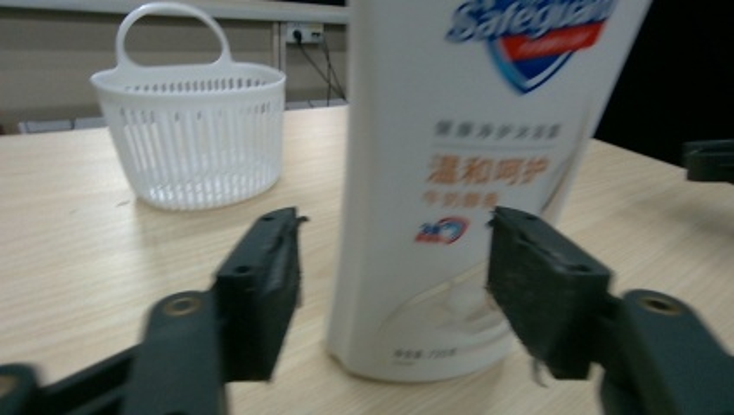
Q: How far does the point at column 272, row 203 lie from the point of view of this shot? (Unit: metres) Roughly is fine. Tell me briefly.
A: About 0.3 m from the camera.
Q: Give the depth of the point at column 215, row 241 relative to the camera. (Unit: metres) Roughly is fine. Tell me briefly.
A: Maybe 0.3 m.
Q: which is deeper the point at column 73, row 21 or the point at column 338, row 64
Answer in a sentence.
A: My answer is the point at column 338, row 64.
Q: Can you tell how far the point at column 302, row 40 is from the camera? (Unit: metres) Roughly is fine. Answer in a sentence.
A: It's roughly 1.6 m from the lens.
Q: ok so the point at column 310, row 189 and the point at column 80, row 97, which one is further away from the camera in this shot
Answer in a sentence.
A: I'd go with the point at column 80, row 97.
Q: How far apart are the point at column 215, row 241 and the point at column 80, row 97 in real space, point to point? (Unit: metres) Roughly is fine. Tell me briefly.
A: Approximately 1.4 m.
